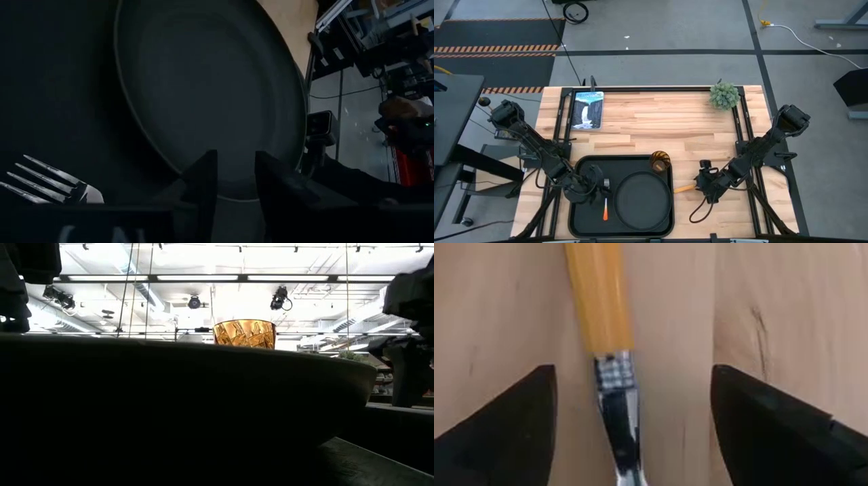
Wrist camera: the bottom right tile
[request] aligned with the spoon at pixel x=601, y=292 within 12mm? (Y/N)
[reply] N
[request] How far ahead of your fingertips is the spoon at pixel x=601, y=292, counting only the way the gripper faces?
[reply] About 0.8cm
